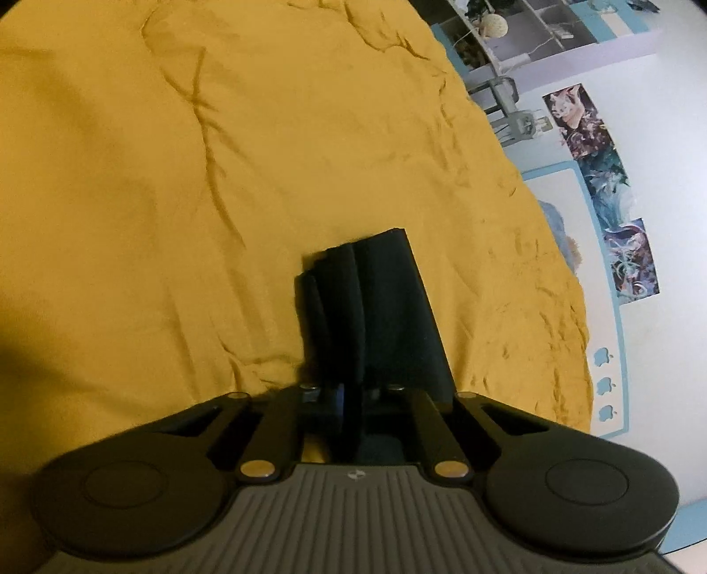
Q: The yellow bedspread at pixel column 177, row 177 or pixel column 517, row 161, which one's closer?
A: the yellow bedspread at pixel column 177, row 177
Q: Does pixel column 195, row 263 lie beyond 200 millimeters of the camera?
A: no
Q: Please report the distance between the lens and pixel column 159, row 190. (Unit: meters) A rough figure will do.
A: 0.09 meters
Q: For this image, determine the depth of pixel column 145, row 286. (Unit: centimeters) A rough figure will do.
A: 9 centimeters
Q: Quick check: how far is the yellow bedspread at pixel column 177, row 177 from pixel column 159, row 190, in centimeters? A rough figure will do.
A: 1 centimeter
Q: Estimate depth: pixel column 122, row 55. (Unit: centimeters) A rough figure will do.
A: 8 centimeters
